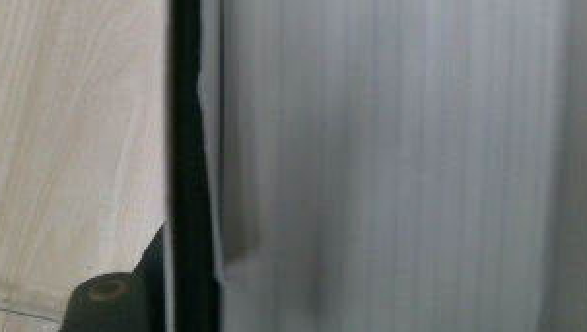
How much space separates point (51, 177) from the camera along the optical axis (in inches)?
9.50

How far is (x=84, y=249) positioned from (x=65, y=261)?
13 mm

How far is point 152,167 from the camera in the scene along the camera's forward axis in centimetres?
24.3

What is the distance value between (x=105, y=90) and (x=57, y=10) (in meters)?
0.053

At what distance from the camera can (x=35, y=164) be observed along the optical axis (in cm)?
24.2

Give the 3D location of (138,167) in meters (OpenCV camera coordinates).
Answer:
(-0.089, 0.001, 0.243)

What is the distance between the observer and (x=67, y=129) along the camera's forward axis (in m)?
0.243

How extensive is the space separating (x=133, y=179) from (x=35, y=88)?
0.076 meters

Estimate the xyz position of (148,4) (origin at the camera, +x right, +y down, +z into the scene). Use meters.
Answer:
(-0.083, -0.092, 0.246)

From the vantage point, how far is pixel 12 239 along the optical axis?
0.240 meters

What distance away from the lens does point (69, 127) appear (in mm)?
243

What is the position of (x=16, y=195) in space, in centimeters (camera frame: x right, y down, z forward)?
(-16.0, 1.7, 24.1)

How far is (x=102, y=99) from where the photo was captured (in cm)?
24.4

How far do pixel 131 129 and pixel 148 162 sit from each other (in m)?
0.021

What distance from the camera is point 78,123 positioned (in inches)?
9.56

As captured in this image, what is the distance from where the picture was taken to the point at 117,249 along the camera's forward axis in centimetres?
24.1

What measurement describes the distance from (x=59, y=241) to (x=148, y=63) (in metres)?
0.115
